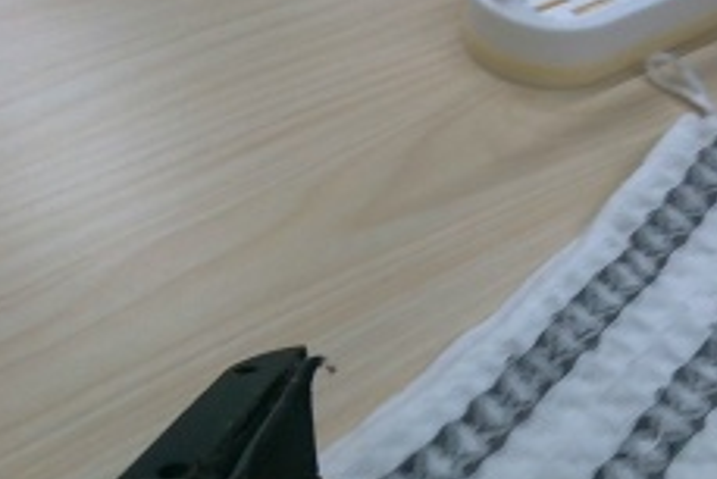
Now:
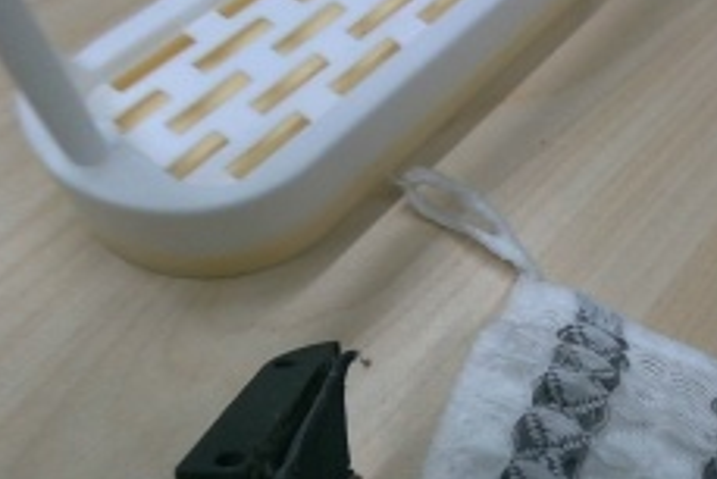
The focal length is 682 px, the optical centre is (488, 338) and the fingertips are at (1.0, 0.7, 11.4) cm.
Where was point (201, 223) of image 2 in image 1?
[543, 38]
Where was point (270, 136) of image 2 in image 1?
[593, 3]
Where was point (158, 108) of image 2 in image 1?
out of view
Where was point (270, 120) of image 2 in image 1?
out of view
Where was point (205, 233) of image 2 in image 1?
[542, 46]
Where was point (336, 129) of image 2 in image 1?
[629, 8]
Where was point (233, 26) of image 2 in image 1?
out of view
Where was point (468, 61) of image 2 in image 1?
[703, 2]
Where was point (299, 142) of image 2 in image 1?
[608, 9]
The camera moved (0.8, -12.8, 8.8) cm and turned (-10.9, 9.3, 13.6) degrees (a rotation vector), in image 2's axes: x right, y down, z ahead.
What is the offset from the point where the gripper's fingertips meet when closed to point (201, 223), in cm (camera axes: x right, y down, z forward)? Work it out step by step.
Same point in image 1: (543, 38)
Lens distortion: small
Corrected for the turn = (543, 38) rotated by (10.9, -9.3, -13.6) degrees = (335, -127)
Shift in y = -127 − 223 = -350 px
Pixels from centre = -127 − 338 = -465 px
Depth = (focal length × move down − pixels from centre × move ahead) ÷ shift = (682 × (-12.8) − (-465) × 8.8) ÷ (-350) = (-8729.6 − (-4092)) ÷ (-350) = -4637.6 ÷ (-350) = 13.3 cm
Right of the camera = (x − centre x) × depth ÷ focal length = (201 − 488) × 13.3 ÷ 682 = -5.6 cm
Down from the camera = (y − centre y) × depth ÷ focal length = (223 − 338) × 13.3 ÷ 682 = -2.2 cm
Offset = (right, down, depth) − fingertips = (-5.6, -2.2, 13.3) − (1.0, 0.7, 11.4) = (-6.6, -2.9, 1.9) cm
Between the fingers? no
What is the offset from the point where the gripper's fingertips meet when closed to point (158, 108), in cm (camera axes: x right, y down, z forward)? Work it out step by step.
Same point in image 1: out of view, so can't triangulate
Estimated depth ≈ 14.7 cm
Right of the camera = (x − centre x) × depth ÷ focal length = (158 − 488) × 14.7 ÷ 682 = -7.1 cm
Down from the camera = (y − centre y) × depth ÷ focal length = (108 − 338) × 14.7 ÷ 682 = -5.0 cm
Offset = (right, down, depth) − fingertips = (-7.1, -5.0, 14.7) − (1.0, 0.7, 11.4) = (-8.1, -5.7, 3.3) cm
Between the fingers? no
